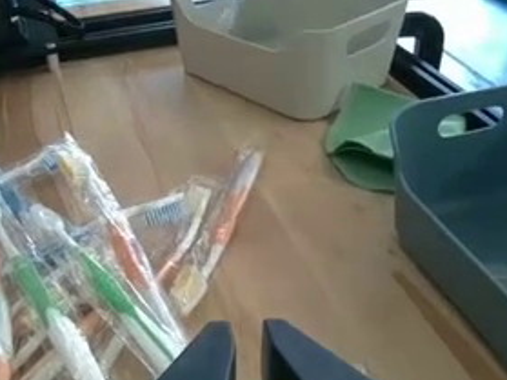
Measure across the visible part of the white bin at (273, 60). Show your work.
Physical size: about 20.3 cm
Opposite edges: (172, 12), (390, 63)
Size in the image = sqrt((390 - 172)^2 + (63 - 12)^2) = 224 px
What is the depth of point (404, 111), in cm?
34.8
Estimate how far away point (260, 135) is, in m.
0.493
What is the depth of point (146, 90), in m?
0.567
